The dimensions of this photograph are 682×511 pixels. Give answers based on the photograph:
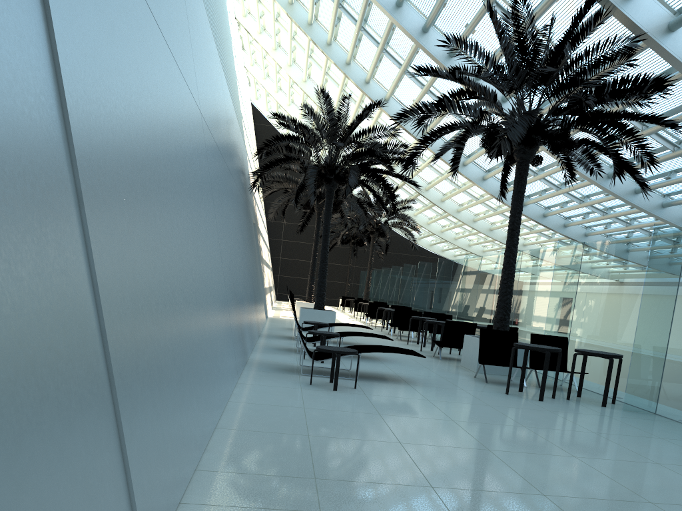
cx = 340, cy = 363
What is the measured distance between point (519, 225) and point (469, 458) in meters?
7.57

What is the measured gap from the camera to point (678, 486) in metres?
4.73

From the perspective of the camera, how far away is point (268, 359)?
9.71 m

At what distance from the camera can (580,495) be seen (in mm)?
4227

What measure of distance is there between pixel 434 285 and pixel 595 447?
52.5 feet

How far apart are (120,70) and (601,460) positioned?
488cm

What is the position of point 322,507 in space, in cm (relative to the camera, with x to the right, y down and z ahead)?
(-11, 86, 346)

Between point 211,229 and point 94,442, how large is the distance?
15.7 ft

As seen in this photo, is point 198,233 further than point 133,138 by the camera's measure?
Yes

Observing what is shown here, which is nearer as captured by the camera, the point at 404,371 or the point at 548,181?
the point at 404,371

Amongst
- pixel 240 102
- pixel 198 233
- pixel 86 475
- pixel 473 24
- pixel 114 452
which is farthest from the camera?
pixel 240 102

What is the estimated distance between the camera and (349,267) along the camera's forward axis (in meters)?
38.0

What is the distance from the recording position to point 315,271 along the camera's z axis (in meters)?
22.4

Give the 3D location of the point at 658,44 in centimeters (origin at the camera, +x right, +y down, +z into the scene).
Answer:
(573, -576, 1049)

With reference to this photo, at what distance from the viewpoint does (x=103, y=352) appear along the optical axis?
235 cm

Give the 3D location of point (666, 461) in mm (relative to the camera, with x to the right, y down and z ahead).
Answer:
(3113, 938, 5556)

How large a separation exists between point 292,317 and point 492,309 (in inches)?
379

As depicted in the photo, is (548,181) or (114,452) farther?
(548,181)

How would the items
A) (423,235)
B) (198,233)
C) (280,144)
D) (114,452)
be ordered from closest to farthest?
(114,452), (198,233), (280,144), (423,235)

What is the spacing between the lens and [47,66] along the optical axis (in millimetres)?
2130

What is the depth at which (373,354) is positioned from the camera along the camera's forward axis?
12206 millimetres

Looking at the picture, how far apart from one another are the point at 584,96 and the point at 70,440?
9.38 meters

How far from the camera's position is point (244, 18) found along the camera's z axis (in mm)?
26583
